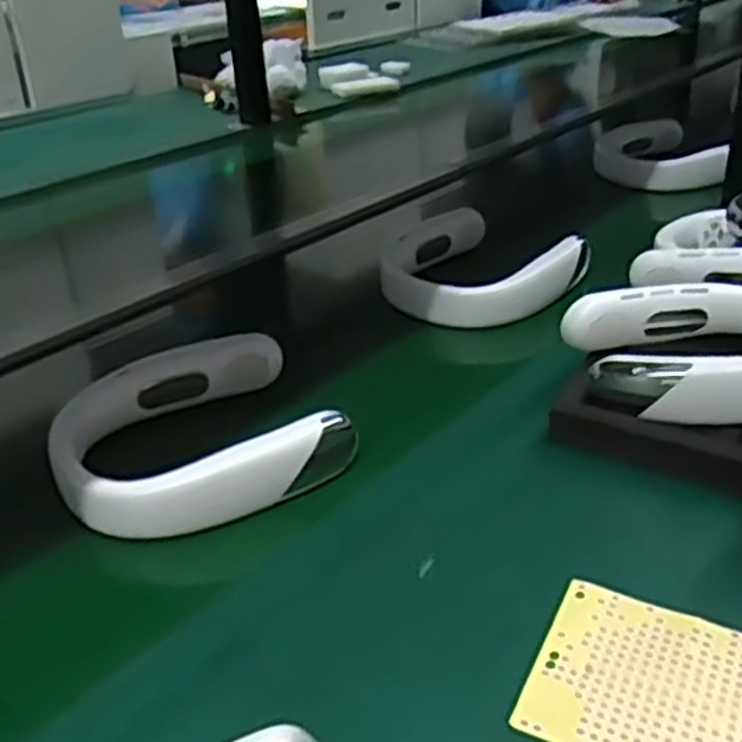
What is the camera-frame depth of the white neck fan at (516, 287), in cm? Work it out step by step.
Edges: (387, 249), (564, 295)
Real span across the line of sight ~ 19.1 cm
Span in the image = sqrt((564 - 387)**2 + (295 - 249)**2) = 183 px
Focal length ~ 860 px
Distance = focal length * real span / span in the image = 860 * 19.1 / 183 = 89.8 cm
